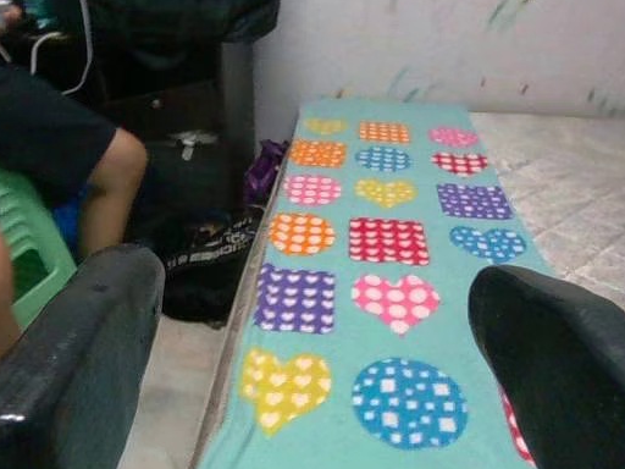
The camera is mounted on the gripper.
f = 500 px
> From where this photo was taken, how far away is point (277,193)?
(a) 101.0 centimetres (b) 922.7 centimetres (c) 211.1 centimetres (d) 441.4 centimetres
(a) 101.0 centimetres
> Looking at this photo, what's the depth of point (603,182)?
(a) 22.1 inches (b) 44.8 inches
(b) 44.8 inches
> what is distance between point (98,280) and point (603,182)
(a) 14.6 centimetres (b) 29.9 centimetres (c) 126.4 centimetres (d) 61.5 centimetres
(c) 126.4 centimetres
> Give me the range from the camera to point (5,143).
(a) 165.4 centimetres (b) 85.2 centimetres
(b) 85.2 centimetres
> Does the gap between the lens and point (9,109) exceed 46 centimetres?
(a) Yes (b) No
(a) Yes
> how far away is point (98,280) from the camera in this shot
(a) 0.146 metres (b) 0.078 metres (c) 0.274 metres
(b) 0.078 metres
